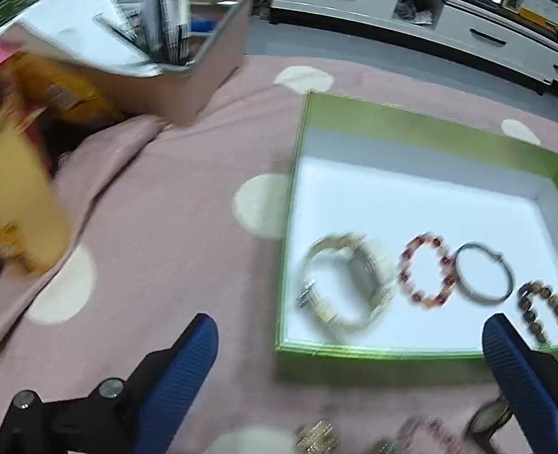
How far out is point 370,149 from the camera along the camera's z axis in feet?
0.991

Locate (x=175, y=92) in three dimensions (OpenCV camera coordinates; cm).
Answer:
(-10.2, -12.4, 30.6)

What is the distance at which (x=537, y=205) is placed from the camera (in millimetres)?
312

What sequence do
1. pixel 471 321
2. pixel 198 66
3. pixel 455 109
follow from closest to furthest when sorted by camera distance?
pixel 471 321 < pixel 198 66 < pixel 455 109

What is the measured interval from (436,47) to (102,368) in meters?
1.972

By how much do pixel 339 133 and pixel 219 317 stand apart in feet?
0.591

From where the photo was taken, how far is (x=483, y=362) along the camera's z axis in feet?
0.495

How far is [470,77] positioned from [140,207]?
6.077 feet

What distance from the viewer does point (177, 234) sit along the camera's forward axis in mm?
260

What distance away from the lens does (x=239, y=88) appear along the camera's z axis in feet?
1.271

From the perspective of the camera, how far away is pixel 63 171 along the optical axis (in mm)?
271

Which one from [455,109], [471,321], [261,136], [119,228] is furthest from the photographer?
[455,109]

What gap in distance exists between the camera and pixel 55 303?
213 millimetres

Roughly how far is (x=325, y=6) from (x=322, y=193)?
1.590 meters

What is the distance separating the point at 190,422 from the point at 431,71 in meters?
1.763

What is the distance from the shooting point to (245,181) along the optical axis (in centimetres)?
29.8

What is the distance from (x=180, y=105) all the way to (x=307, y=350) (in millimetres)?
266

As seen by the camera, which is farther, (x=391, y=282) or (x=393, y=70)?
(x=393, y=70)

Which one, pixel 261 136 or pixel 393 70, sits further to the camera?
pixel 393 70

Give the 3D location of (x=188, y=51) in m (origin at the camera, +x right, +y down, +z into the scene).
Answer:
(-0.098, -0.172, 0.314)

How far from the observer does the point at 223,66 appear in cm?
36.9

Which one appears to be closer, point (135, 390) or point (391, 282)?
point (135, 390)

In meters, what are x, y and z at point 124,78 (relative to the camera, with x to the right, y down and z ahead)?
(-0.147, -0.131, 0.280)
